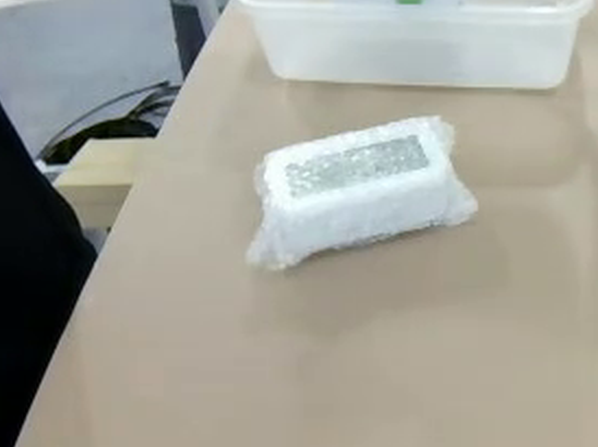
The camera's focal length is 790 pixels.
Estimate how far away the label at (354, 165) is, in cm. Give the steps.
Real size: about 10.8 cm
Opposite edges: (286, 182), (422, 150)
Size in the image = sqrt((422 - 286)^2 + (182 - 150)^2) = 140 px
Distance from the camera = focal length * real size / size in the image = 790 * 10.8 / 140 = 60.9 cm
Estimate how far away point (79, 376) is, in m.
0.568
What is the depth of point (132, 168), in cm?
174.3
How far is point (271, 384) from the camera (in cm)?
55.2
